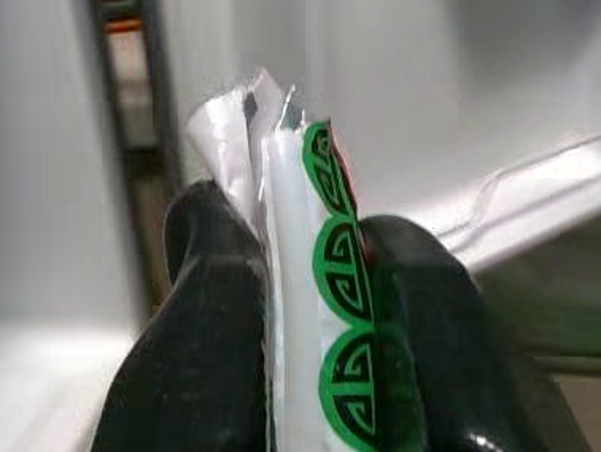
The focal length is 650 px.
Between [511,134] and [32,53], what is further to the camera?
[511,134]

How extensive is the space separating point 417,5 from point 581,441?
0.323 metres

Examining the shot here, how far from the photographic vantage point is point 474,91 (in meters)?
0.403

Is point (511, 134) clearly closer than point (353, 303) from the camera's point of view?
No

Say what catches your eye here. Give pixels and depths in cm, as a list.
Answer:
- slim sealed packet (318, 323): 7.4 cm

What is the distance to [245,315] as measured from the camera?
0.225 feet

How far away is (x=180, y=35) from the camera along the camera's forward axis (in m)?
0.274

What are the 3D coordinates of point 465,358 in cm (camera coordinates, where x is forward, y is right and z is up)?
(6.6, 1.6, -1.3)

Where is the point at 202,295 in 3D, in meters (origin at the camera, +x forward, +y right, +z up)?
(0.070, -0.011, -0.007)

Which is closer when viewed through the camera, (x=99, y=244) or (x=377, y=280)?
(x=377, y=280)

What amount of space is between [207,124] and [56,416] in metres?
0.315

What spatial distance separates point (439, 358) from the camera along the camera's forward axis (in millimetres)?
65

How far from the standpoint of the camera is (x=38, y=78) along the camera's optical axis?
1.023 ft

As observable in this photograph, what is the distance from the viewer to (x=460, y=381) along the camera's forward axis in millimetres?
64

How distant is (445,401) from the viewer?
0.062 meters

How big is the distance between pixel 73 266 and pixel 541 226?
0.275 meters

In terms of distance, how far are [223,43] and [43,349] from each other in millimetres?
229

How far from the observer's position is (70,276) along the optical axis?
0.373 m
